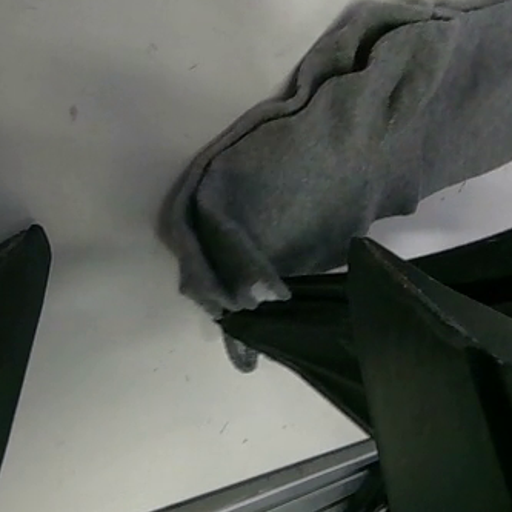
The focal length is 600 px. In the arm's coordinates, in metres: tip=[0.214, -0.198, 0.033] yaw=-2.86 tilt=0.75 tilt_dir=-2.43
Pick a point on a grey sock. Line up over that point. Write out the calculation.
Grey sock: pixel (417, 94)
Where the gripper would land: (139, 199)
Offset right in the picture ~ 0.105 m
Offset up in the picture ~ 0.005 m
Picture right, in the arm's axes = (cos(yaw), sin(yaw)) = (cos(-2.86), sin(-2.86)) = (-0.961, -0.278)
Picture up, in the arm's axes = (-sin(yaw), cos(yaw)) = (0.278, -0.961)
Move = offset right * picture right + offset up * picture up = 0.105 * (-0.961, -0.278) + 0.005 * (0.278, -0.961) = (-0.100, -0.034) m
New position = tip + move = (0.214, -0.198) + (-0.100, -0.034) = (0.114, -0.232) m
Length of the move = sqrt((-0.100)**2 + (-0.034)**2) = 0.106 m
Lined up to begin with (within 0.02 m)? 0.106 >= 0.02, so no
